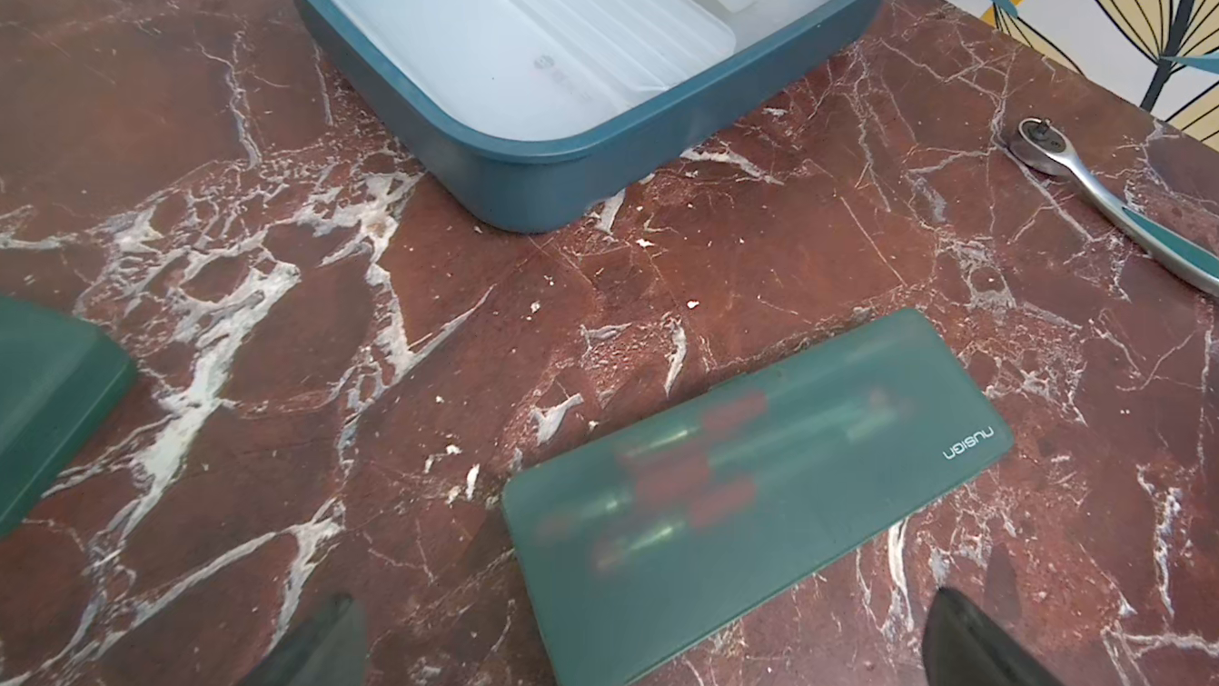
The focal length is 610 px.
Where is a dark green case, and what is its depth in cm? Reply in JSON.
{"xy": [694, 511], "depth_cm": 21.7}
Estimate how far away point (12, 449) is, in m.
0.20
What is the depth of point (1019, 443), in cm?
28.0
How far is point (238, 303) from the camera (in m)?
0.26
